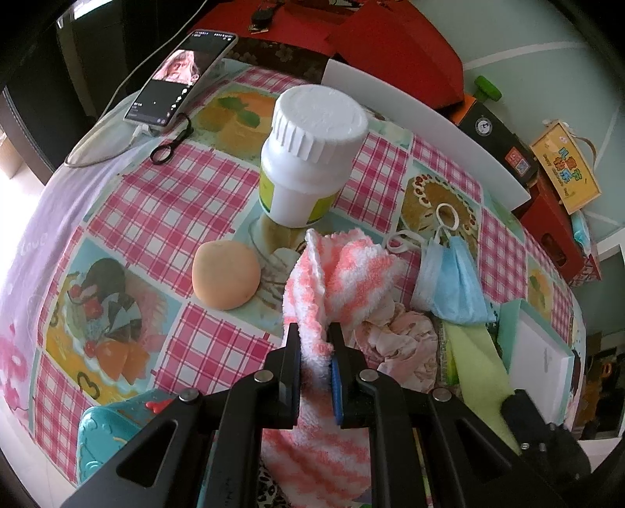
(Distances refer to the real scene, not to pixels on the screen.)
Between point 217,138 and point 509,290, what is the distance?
38.8 centimetres

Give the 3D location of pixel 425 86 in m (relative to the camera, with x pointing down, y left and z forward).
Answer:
(-0.259, -0.162, 0.238)

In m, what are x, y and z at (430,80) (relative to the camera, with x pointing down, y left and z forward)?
(-0.263, -0.166, 0.227)

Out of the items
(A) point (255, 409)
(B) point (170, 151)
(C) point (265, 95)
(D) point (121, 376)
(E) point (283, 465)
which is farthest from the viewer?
(C) point (265, 95)

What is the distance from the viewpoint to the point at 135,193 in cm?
16.3

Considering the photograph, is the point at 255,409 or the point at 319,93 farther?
the point at 319,93

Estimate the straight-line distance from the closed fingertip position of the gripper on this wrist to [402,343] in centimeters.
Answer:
6.9

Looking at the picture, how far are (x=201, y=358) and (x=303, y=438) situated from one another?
90 millimetres

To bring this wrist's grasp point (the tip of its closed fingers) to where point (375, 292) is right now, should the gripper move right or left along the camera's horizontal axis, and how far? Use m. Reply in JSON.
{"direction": "right", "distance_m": 0.034}

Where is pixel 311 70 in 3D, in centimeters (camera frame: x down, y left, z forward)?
(-41.0, 0.1, 37.0)

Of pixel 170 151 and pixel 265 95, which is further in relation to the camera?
pixel 265 95

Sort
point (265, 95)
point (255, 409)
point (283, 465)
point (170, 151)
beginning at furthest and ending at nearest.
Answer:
point (265, 95) → point (170, 151) → point (283, 465) → point (255, 409)

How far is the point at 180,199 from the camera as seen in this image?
0.572 ft

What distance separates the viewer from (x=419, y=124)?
0.286 metres

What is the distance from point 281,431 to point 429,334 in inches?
5.21

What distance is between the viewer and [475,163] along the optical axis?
29.1 centimetres

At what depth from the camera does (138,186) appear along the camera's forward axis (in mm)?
165

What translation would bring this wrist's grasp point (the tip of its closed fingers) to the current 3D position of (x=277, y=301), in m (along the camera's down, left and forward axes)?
(-0.011, 0.025, 0.041)

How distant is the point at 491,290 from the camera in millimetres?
223

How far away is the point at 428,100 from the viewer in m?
0.256

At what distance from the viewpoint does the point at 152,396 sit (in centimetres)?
11.7

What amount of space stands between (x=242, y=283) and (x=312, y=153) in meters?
0.095

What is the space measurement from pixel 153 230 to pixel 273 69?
1.529 feet

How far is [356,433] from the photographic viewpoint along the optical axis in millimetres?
102

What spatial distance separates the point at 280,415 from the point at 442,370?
15.0 centimetres

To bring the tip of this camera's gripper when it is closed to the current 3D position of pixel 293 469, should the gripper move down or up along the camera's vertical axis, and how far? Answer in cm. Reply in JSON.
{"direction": "down", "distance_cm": 7.3}

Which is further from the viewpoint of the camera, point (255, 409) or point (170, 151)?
point (170, 151)
